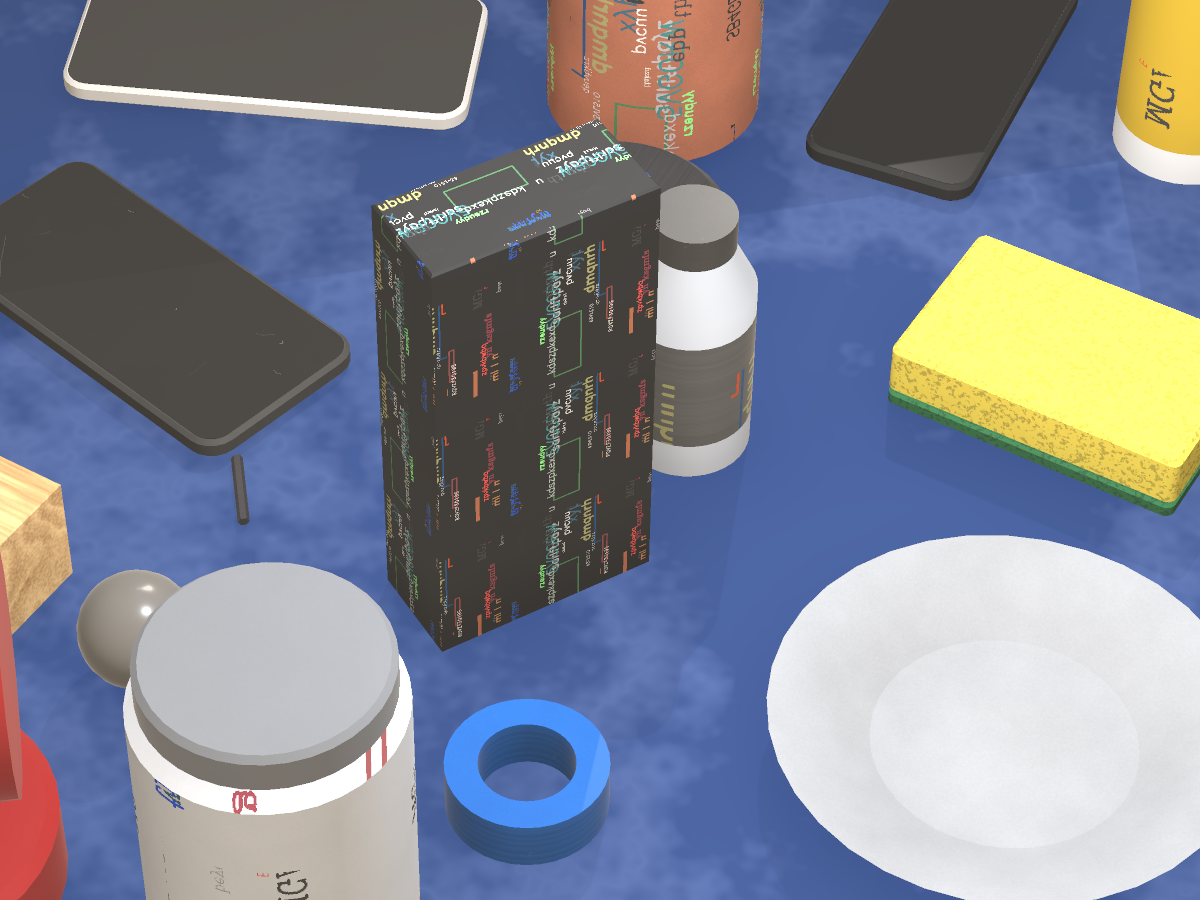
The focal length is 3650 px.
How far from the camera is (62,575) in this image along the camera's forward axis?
1.249 meters

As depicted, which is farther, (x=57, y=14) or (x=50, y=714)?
(x=57, y=14)

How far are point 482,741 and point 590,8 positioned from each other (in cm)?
31.4

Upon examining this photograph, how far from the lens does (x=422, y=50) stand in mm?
1441

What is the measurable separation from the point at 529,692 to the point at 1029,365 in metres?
0.220

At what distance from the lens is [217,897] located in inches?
41.90

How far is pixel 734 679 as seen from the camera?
1225mm

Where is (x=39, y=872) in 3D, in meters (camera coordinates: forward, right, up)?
(1.126, -0.173, -0.131)

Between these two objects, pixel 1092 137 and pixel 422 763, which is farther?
pixel 1092 137

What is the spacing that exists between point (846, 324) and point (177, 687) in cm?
39.0

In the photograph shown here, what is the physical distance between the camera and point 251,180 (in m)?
1.399

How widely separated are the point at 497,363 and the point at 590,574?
12.4cm

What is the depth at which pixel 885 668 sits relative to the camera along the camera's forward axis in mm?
1222

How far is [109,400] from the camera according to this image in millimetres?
1314

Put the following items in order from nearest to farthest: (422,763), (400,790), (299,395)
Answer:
1. (400,790)
2. (422,763)
3. (299,395)

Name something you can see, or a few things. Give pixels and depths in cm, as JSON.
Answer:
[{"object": "bottle", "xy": [702, 334], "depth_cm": 124.2}]

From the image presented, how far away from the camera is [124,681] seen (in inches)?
47.27

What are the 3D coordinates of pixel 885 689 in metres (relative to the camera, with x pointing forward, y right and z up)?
(1.218, 0.095, -0.080)
